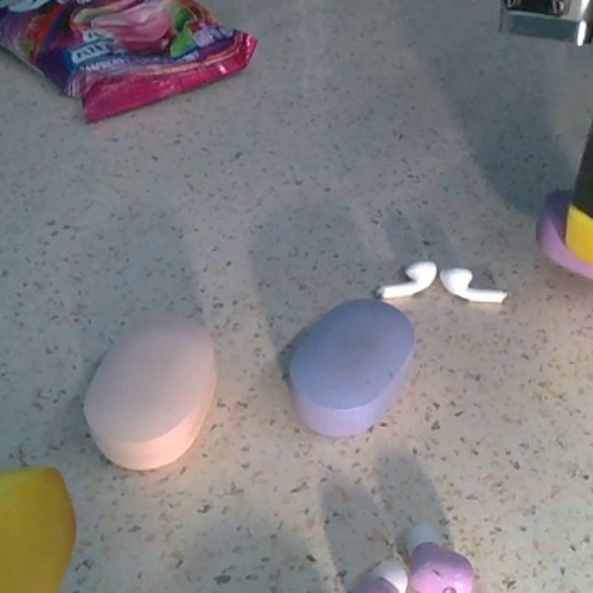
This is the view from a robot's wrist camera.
Prompt: Which side of centre, left or right, is the only one the closed pink case seen at [154, 395] is absent from?
a: right b: left
Response: a

Prompt: If this photo were cropped to just its right half, would most of the white earbuds seen at [457, 280] survive the crop?
a: no b: yes
Response: b

